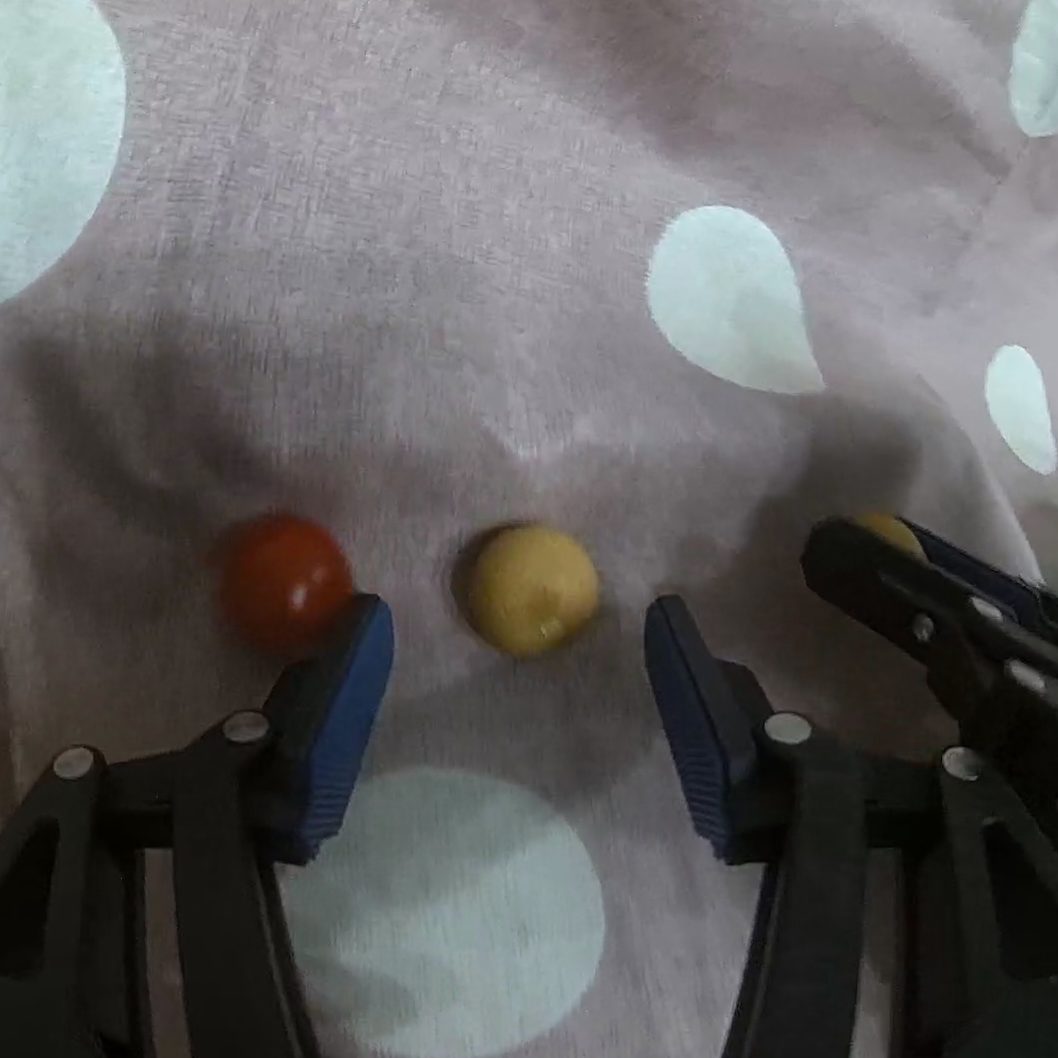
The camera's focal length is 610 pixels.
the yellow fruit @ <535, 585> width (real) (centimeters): 2.7
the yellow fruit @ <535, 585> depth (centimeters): 11.8
